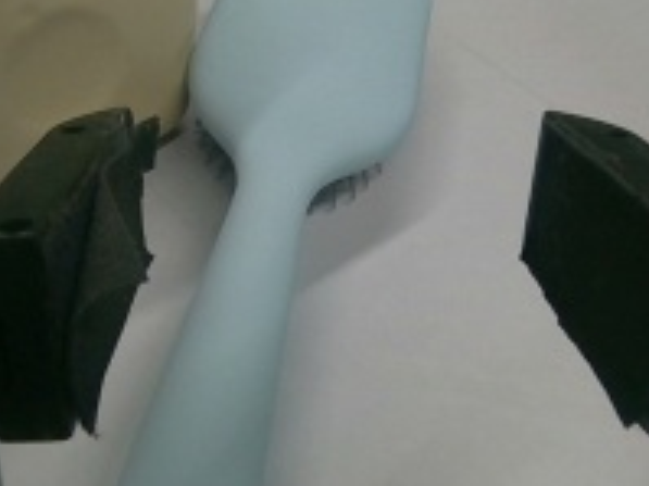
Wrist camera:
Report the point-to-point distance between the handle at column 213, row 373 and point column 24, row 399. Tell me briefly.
About 2.9 in, straight-line.
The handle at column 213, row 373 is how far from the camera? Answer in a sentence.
The depth is 6.0 in.
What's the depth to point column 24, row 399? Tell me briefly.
About 3.2 in.
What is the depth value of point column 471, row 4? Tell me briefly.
About 12.6 in.
